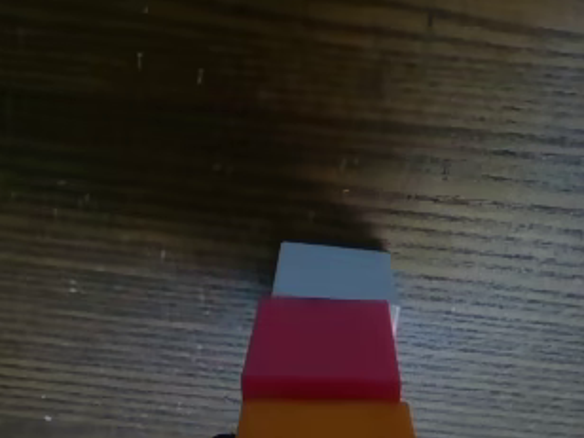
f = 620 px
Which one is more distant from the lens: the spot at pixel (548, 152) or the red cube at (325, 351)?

the spot at pixel (548, 152)

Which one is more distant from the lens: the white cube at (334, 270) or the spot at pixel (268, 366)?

the white cube at (334, 270)

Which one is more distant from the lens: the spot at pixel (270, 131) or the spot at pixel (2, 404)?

the spot at pixel (2, 404)

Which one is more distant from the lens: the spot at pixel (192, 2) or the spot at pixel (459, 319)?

the spot at pixel (459, 319)

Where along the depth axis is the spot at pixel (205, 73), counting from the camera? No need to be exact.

13 centimetres

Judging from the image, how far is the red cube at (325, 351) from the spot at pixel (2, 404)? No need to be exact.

11 centimetres

